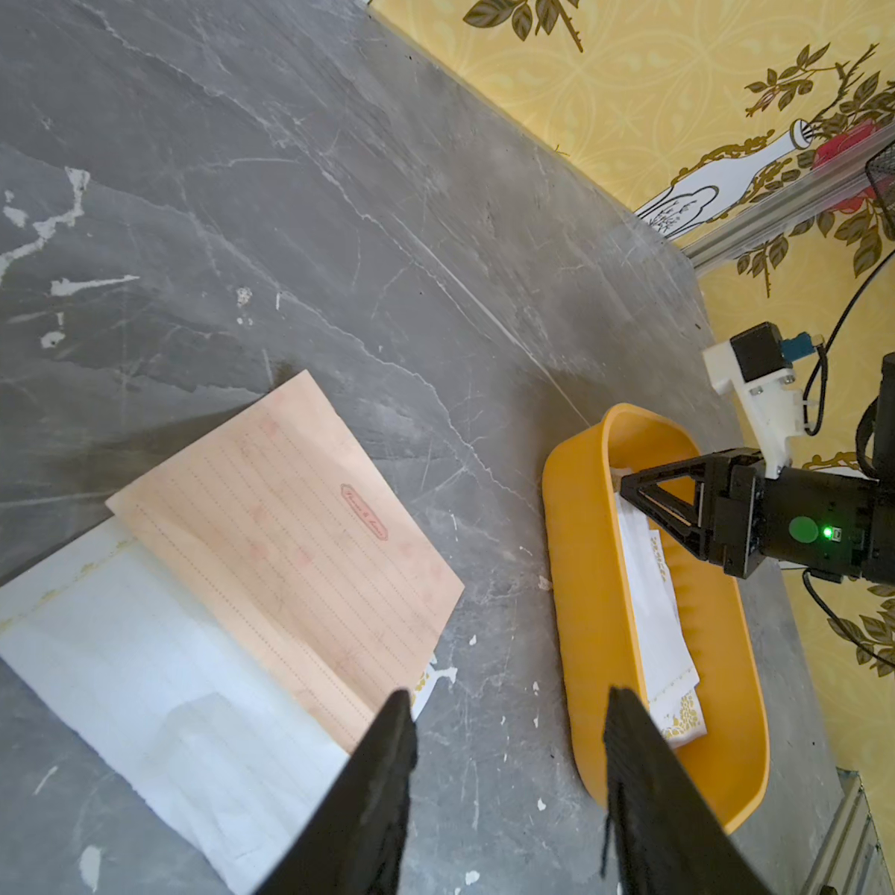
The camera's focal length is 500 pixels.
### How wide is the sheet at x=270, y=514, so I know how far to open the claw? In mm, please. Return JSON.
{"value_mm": 96}

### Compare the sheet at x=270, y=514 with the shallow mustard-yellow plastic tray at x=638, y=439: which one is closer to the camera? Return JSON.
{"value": "sheet"}

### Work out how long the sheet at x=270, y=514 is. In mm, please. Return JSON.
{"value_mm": 138}

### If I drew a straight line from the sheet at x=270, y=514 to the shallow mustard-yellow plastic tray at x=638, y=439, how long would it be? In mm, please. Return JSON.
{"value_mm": 262}

